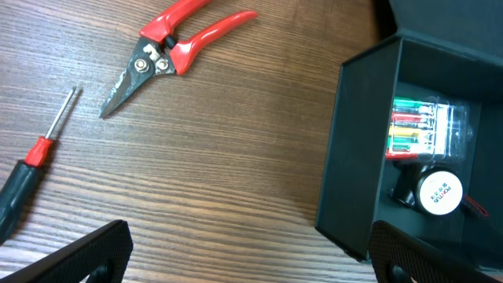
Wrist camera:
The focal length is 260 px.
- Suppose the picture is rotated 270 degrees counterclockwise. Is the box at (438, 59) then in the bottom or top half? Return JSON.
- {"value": "bottom"}
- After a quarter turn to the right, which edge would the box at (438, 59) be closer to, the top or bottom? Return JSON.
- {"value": "bottom"}
